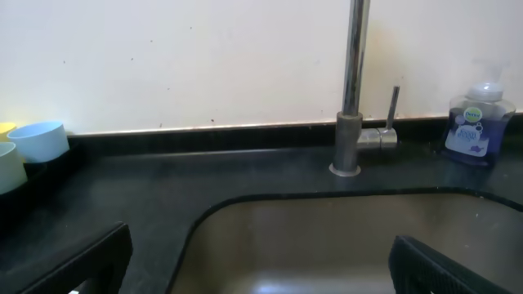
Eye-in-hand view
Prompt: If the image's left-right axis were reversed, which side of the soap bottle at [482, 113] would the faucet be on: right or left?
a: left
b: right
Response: b

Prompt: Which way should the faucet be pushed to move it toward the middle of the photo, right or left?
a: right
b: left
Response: b

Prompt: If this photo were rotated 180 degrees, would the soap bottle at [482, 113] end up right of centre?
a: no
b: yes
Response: a

